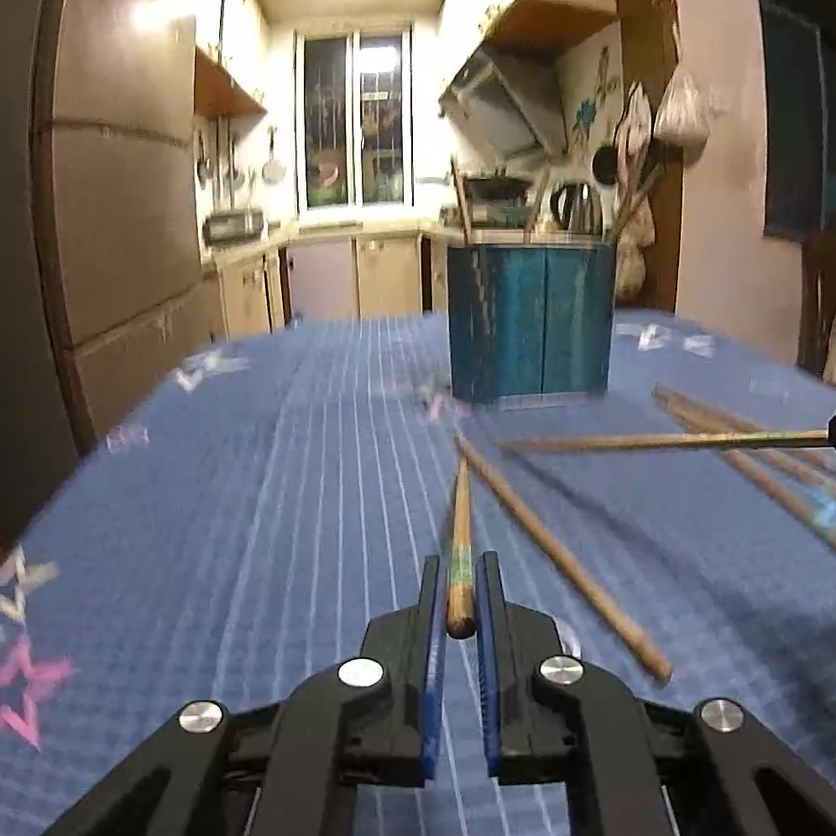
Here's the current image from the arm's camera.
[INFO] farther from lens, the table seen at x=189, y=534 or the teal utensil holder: The teal utensil holder
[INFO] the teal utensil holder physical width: 143 mm
